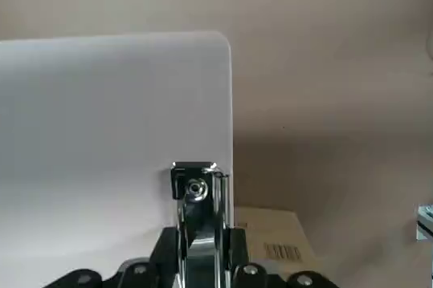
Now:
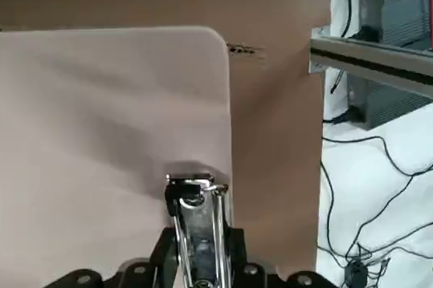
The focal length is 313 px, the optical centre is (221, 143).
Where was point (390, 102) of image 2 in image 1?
out of view
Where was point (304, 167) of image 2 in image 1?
out of view
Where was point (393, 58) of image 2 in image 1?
out of view
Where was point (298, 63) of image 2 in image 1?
[406, 231]
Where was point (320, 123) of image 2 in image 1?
[429, 280]
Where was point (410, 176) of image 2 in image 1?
out of view
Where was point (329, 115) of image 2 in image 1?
out of view
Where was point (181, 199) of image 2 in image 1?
moved
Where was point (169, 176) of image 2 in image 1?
moved
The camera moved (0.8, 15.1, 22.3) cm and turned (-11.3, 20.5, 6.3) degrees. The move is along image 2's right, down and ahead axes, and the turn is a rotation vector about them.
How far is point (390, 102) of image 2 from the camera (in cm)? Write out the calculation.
Same point in image 1: out of view, so can't triangulate
Depth by eye ≈ 58.2 cm
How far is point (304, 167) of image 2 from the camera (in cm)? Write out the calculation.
Same point in image 1: out of view, so can't triangulate
Depth by eye ≈ 64.3 cm
